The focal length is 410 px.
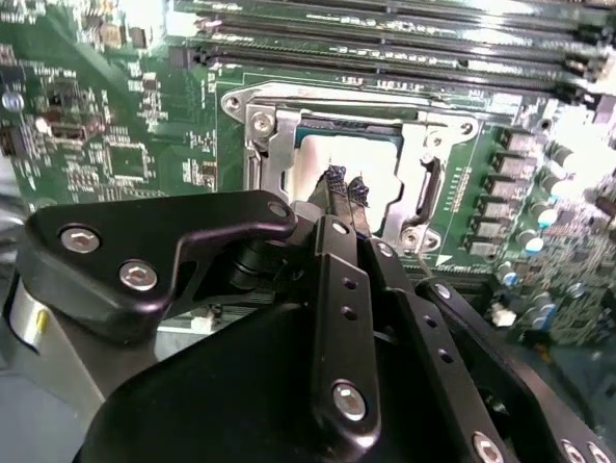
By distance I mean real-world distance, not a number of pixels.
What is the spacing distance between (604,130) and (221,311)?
0.19 m

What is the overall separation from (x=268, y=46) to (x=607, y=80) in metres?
0.12

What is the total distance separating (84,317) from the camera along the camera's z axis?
0.07m

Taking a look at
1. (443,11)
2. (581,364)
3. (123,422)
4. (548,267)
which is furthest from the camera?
(581,364)

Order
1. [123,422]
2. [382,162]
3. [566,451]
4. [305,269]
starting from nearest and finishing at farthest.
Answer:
1. [123,422]
2. [566,451]
3. [305,269]
4. [382,162]

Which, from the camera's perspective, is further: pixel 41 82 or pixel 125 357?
pixel 41 82

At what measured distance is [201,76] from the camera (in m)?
0.16

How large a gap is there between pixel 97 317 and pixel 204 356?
19 mm

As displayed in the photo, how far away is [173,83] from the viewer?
6.21 inches

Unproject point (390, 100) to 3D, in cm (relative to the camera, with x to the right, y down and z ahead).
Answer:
(3.2, -5.1, 15.9)

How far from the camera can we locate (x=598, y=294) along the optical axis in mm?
214

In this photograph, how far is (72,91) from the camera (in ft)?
0.52

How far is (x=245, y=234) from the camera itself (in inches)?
3.97

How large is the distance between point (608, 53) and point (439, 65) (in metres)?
0.06

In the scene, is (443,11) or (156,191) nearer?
(443,11)

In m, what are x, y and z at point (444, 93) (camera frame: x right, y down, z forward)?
(0.052, -0.053, 0.157)

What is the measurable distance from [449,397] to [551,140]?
5.51 inches

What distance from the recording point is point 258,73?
155 mm

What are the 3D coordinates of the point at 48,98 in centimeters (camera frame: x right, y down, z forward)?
(-10.3, -5.3, 16.0)

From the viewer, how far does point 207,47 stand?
0.14m

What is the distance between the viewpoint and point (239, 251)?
106mm

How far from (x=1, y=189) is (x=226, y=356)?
0.20m

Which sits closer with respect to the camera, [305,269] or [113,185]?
[305,269]
